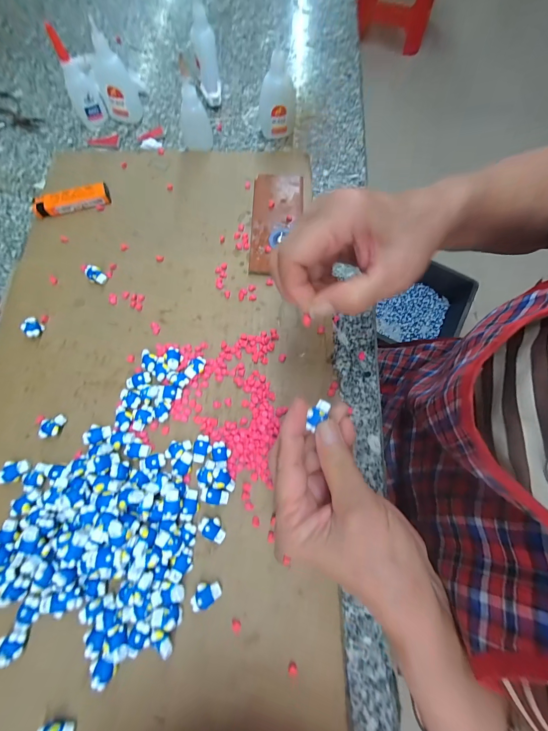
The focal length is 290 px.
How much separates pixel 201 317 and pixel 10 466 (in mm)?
204

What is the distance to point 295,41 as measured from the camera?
1.466 feet

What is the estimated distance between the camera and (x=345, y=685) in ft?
0.687

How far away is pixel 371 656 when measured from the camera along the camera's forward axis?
8.43 inches

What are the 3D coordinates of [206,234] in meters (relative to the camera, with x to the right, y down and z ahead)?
(-0.076, -0.147, 0.329)

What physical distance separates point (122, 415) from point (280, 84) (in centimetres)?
40.3

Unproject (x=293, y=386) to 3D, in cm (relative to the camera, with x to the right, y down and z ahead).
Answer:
(1.8, 2.0, 28.2)

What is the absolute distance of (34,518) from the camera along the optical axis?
226mm

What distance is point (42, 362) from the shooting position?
0.911ft

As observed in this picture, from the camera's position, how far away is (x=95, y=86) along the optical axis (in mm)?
361

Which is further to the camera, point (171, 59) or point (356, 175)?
point (171, 59)

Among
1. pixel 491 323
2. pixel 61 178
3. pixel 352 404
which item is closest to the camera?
pixel 491 323

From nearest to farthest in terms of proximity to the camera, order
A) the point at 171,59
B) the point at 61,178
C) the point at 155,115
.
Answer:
the point at 61,178 → the point at 155,115 → the point at 171,59

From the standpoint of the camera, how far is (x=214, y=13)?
0.476 meters

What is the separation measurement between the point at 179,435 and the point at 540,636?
0.246 metres

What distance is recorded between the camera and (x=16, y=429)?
0.853ft

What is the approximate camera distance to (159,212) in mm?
337

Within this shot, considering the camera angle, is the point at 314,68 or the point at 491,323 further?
the point at 314,68

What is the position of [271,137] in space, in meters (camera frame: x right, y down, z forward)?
(-0.004, -0.299, 0.381)

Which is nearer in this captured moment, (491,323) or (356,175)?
(491,323)

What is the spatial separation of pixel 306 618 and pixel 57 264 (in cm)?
40.5

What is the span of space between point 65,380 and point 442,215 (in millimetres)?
333

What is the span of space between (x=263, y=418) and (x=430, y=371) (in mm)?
173
